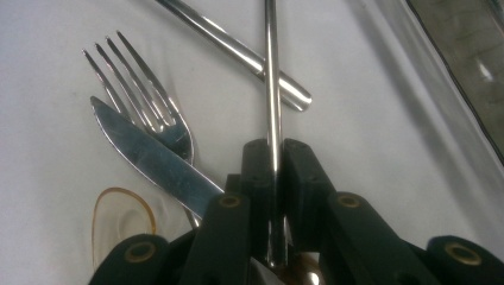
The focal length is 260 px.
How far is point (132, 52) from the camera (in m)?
0.123
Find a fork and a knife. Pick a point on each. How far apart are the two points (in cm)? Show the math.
Fork: pixel (163, 122), depth ≈ 11.5 cm
Knife: pixel (155, 160), depth ≈ 10.8 cm
Offset across the image ≈ 1.6 cm
Depth offset = 11.5 - 10.8 = 0.7 cm
Straight-line distance = √(offset across the image² + depth offset²) = √(1.6² + 0.7²) = 1.7 cm
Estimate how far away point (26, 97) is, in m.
0.121
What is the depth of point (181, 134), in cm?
11.3
